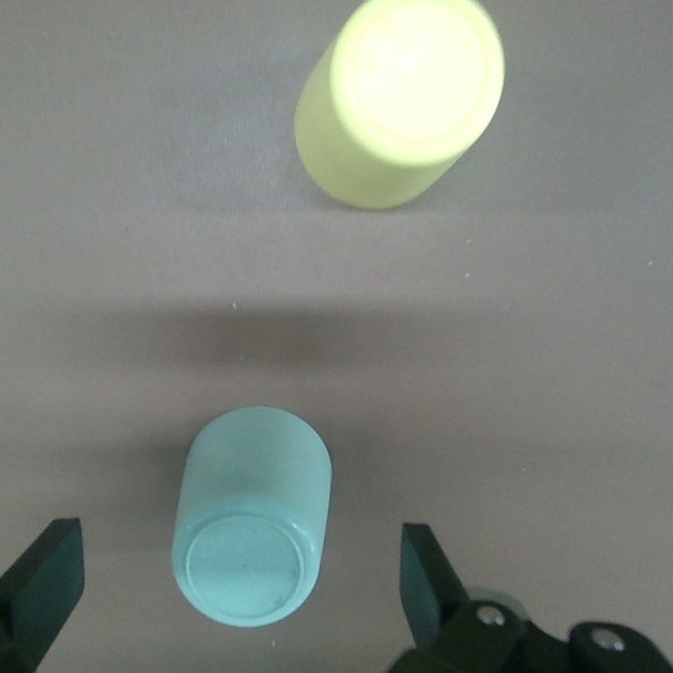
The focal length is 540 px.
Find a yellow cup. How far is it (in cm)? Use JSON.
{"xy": [401, 94], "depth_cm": 17.2}
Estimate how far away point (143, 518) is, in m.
0.288
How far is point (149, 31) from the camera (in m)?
0.247
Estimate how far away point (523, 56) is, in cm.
24.7
